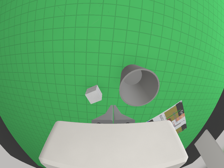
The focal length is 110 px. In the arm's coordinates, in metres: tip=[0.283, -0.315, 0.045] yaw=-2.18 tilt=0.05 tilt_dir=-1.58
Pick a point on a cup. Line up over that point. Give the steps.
Cup: at (138, 85)
Where the gripper would land: (110, 81)
Error right in the picture ≈ 0.069 m
Error up in the picture ≈ -0.006 m
Picture right, in the arm's axes = (cos(yaw), sin(yaw)) = (cos(-2.18), sin(-2.18)) = (-0.572, -0.820)
Picture up, in the arm's axes = (-sin(yaw), cos(yaw)) = (0.820, -0.572)
Move = error right × picture right + error up × picture up = 0.069 × (-0.572, -0.820) + (-0.006) × (0.820, -0.572) = (-0.044, -0.053) m
New position = tip + move = (0.283, -0.315) + (-0.044, -0.053) = (0.239, -0.368) m
Distance to move = √((-0.044)² + (-0.053)²) = 0.069 m
Lined up before the move (within 0.02 m)? 0.069 ≥ 0.02, so no
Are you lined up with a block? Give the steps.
Block: at (93, 94)
Where the gripper would land: (110, 81)
Error right in the picture ≈ -0.043 m
Error up in the picture ≈ -0.019 m
Picture right, in the arm's axes = (cos(yaw), sin(yaw)) = (cos(-2.18), sin(-2.18)) = (-0.572, -0.820)
Picture up, in the arm's axes = (-sin(yaw), cos(yaw)) = (0.820, -0.572)
Move = error right × picture right + error up × picture up = -0.043 × (-0.572, -0.820) + (-0.019) × (0.820, -0.572) = (0.009, 0.046) m
New position = tip + move = (0.283, -0.315) + (0.009, 0.046) = (0.292, -0.269) m
Distance to move = √(0.009² + 0.046²) = 0.047 m
Lined up (within 0.02 m)? 0.047 ≥ 0.02, so no
